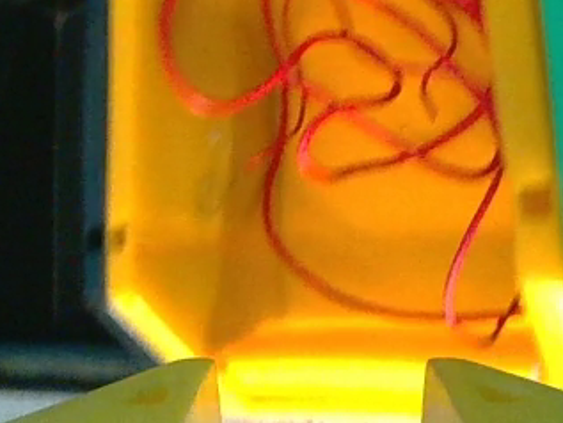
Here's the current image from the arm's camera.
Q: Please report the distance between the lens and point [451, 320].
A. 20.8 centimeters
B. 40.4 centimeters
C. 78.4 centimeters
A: A
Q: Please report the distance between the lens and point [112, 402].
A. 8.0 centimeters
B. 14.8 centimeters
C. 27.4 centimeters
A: A
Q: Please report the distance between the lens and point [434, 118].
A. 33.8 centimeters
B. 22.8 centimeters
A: B
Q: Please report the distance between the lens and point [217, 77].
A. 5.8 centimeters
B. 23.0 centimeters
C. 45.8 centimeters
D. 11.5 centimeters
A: B
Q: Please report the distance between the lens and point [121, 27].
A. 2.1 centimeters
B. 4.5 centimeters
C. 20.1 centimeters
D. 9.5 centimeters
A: C
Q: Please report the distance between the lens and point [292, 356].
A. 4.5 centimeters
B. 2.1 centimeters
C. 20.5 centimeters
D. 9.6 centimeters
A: C
